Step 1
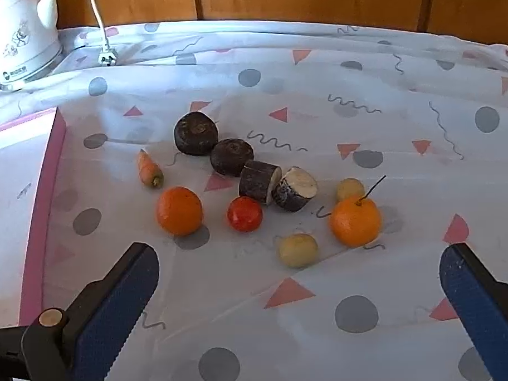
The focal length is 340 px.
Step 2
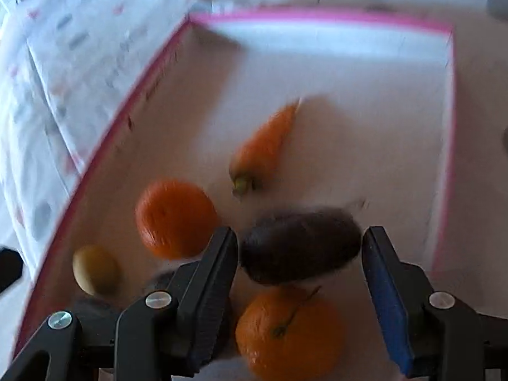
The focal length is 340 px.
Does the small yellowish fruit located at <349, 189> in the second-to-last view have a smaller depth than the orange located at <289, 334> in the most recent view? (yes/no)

no

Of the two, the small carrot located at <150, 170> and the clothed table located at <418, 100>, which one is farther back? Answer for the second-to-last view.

the clothed table

